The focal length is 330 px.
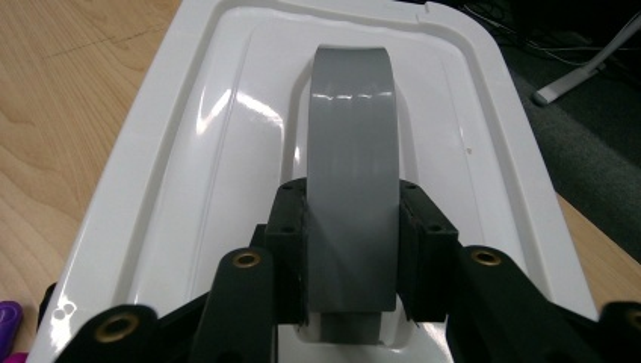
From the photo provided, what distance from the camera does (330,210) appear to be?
0.096 m

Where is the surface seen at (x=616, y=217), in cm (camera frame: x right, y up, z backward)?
(102.1, -12.3, -112.5)

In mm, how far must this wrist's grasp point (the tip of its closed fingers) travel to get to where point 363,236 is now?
20

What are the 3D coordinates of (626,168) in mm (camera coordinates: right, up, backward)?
(1173, 49, -1248)

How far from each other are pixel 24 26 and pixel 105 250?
320mm

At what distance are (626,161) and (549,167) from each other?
356 millimetres

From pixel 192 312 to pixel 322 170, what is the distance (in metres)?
0.051

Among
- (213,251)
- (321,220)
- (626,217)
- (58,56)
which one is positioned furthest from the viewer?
(626,217)

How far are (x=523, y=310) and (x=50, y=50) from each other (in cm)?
39.9

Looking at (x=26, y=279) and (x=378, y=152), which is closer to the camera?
(x=378, y=152)

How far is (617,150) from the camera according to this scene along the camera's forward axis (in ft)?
4.236

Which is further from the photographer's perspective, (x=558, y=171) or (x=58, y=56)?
(x=558, y=171)

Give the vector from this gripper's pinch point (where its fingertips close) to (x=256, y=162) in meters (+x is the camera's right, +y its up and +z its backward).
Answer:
(-0.045, 0.017, -0.073)

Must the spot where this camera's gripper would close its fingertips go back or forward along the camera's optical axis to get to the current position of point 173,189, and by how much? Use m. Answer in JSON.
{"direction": "forward", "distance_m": 0.056}

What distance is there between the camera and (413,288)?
0.265ft

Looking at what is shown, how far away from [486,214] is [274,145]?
12.8cm

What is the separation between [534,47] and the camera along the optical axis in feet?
4.988

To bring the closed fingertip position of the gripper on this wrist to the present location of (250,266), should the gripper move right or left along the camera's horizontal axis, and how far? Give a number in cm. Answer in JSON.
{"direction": "left", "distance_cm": 2.3}

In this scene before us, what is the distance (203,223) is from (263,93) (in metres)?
0.091

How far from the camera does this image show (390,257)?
9.5 centimetres

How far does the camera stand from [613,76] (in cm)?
152.4

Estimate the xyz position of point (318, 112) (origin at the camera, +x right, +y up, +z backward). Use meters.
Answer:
(-0.001, 0.022, -0.105)

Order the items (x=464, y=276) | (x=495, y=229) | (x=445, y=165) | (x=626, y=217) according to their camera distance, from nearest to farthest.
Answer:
1. (x=464, y=276)
2. (x=495, y=229)
3. (x=445, y=165)
4. (x=626, y=217)

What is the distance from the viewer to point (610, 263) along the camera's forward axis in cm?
27.7

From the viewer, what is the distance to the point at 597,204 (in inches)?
44.91

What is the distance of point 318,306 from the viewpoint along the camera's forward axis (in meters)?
0.099
